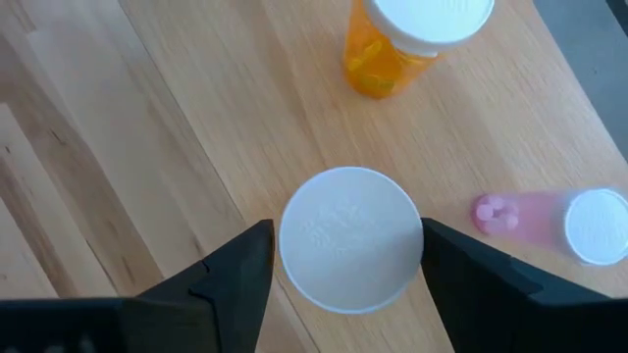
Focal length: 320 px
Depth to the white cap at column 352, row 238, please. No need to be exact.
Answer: 0.08 m.
